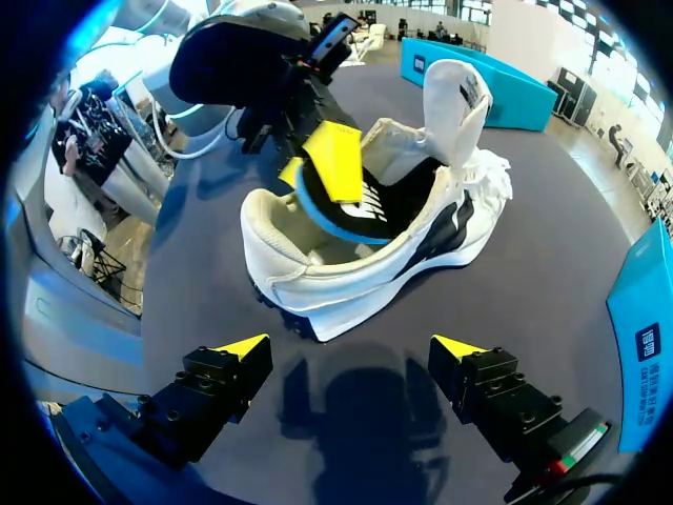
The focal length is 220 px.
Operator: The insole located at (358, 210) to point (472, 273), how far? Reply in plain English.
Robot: The insole located at (358, 210) and point (472, 273) sit about 15.1 centimetres from each other.
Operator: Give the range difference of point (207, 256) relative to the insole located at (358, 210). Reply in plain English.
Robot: Point (207, 256) is farther from the camera than the insole located at (358, 210) by 11.0 centimetres.
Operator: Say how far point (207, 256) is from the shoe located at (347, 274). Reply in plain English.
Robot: Measured point to point, point (207, 256) and the shoe located at (347, 274) are 20.5 centimetres apart.
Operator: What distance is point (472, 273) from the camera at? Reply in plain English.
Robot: From the lens, point (472, 273) is about 20.1 centimetres away.
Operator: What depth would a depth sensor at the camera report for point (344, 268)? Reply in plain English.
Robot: The camera sees point (344, 268) at a depth of 11.6 centimetres.
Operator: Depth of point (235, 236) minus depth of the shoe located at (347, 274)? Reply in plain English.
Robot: The camera's distance to point (235, 236) is greater than its distance to the shoe located at (347, 274) by 12.0 centimetres.
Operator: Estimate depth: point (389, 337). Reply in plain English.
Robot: The depth of point (389, 337) is 17.9 centimetres.
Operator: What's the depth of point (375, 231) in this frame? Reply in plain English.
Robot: Along the camera's viewing axis, point (375, 231) is 12.2 centimetres out.
